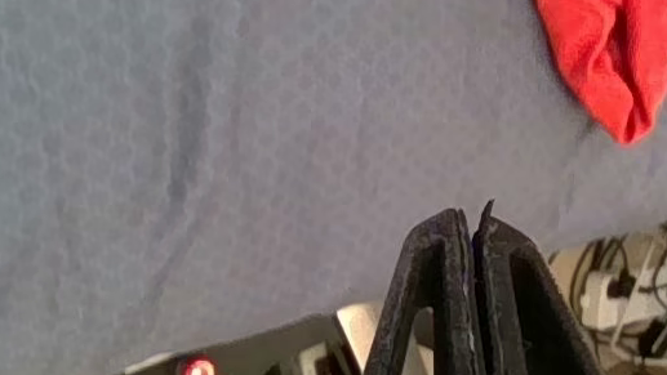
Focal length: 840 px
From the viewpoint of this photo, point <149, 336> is 11.5 inches away.
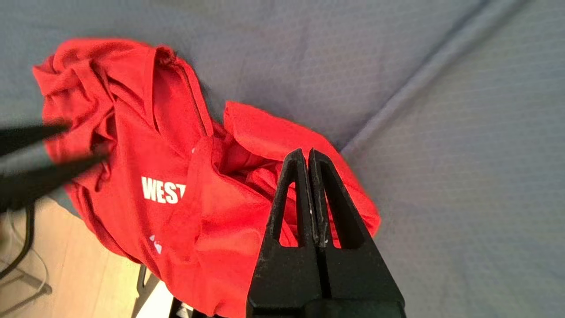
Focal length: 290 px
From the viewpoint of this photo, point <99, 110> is 11.2 inches away.
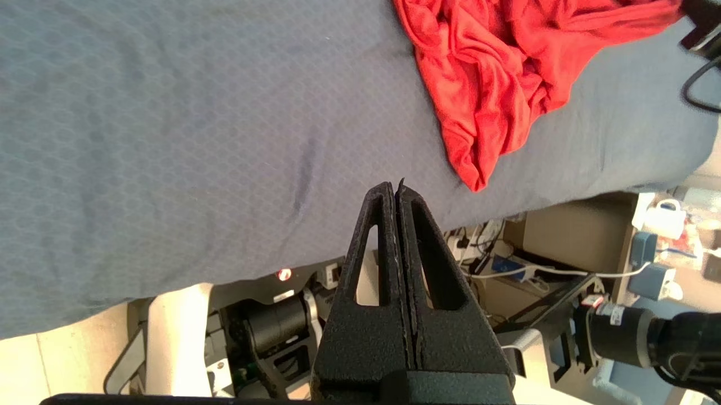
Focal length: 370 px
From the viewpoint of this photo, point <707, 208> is 46.4 inches away.
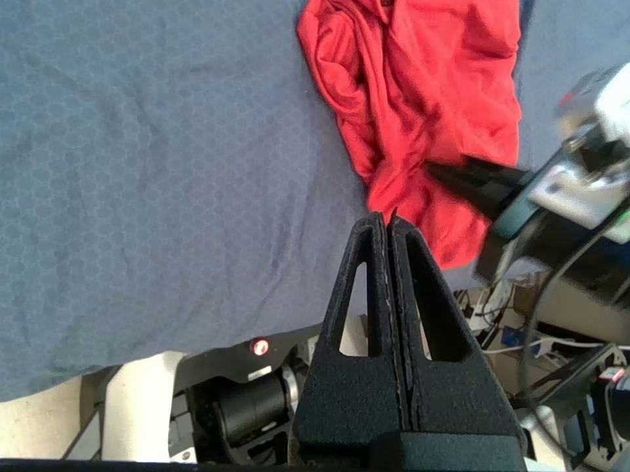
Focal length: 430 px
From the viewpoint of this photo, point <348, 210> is 13.1 inches away.
